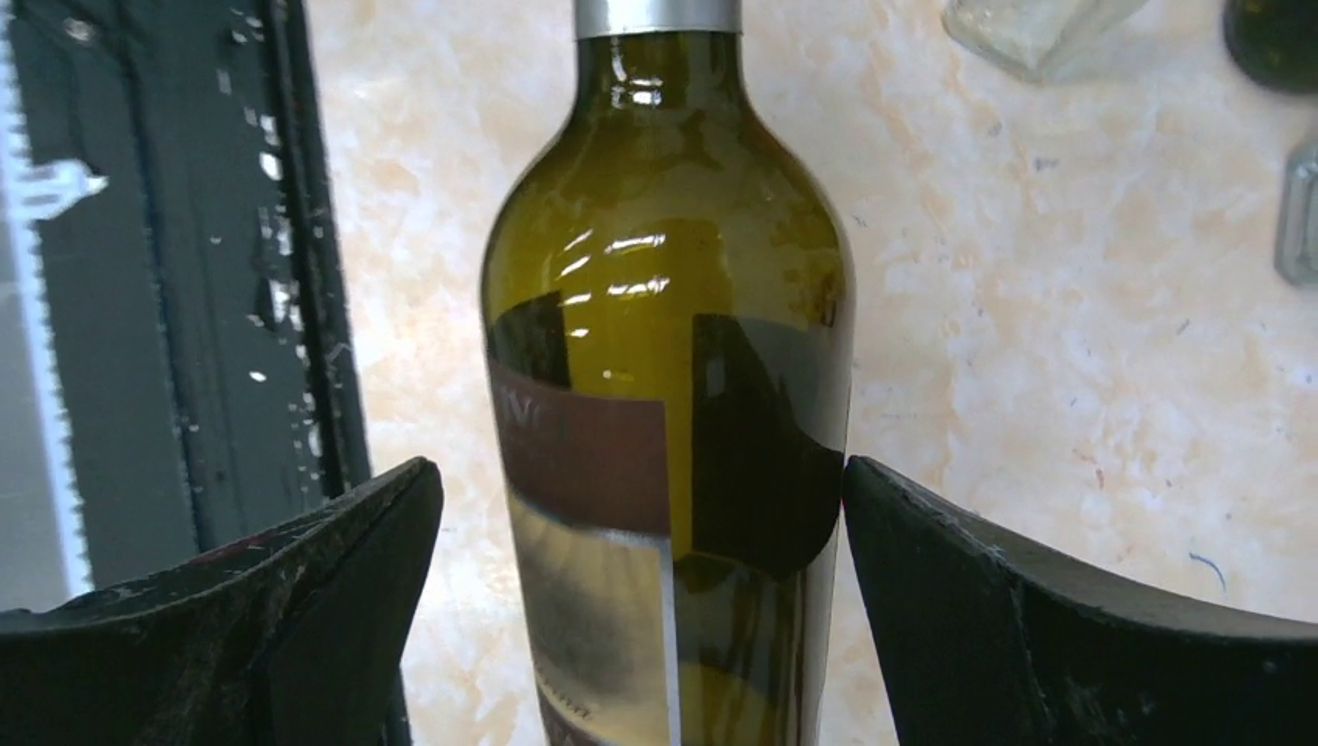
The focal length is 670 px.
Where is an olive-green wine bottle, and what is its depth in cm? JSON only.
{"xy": [665, 272], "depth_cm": 10.5}
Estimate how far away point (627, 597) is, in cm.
12.4
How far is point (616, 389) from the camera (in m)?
0.110
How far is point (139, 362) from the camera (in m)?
0.302
